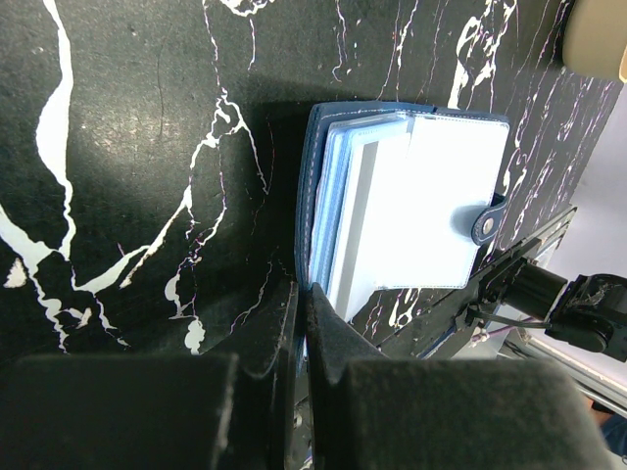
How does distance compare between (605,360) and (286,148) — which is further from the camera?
(605,360)

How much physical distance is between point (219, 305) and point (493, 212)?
0.151m

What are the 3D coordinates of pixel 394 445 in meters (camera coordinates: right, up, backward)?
(0.007, -0.016, -0.029)

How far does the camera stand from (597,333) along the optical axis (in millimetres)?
427

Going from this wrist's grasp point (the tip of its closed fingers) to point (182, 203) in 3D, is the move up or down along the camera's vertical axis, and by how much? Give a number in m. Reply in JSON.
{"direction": "up", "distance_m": 0.030}

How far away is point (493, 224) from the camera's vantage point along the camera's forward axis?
215mm

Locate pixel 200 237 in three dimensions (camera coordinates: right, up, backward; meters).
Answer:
(-0.036, 0.000, -0.129)

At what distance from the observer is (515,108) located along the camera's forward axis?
285mm

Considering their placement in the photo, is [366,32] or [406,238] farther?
[406,238]

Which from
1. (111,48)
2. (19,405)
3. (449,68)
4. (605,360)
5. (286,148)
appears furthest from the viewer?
(605,360)

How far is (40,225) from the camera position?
0.304 ft

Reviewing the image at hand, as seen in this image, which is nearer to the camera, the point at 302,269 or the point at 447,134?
the point at 302,269

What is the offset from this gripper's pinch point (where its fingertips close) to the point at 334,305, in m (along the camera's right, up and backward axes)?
(0.014, -0.011, -0.021)

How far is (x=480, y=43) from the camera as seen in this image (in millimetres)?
207

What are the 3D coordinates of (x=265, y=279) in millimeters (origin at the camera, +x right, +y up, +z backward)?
(-17, -18, -162)

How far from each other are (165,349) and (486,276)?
396 mm

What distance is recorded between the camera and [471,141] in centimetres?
18.7

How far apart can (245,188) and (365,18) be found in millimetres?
77

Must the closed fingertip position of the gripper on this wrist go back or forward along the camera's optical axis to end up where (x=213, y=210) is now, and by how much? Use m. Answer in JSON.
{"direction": "back", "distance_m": 0.022}

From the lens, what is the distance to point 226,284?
5.78 inches

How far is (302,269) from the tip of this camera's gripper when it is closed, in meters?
0.013

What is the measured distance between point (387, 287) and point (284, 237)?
82 mm

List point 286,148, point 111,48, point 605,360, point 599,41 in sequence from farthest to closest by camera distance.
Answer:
point 605,360 > point 599,41 > point 286,148 > point 111,48

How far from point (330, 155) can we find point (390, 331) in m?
0.198

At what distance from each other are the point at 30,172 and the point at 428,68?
6.58 inches

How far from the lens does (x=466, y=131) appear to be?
0.184m

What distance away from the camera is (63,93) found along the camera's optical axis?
8.5 cm
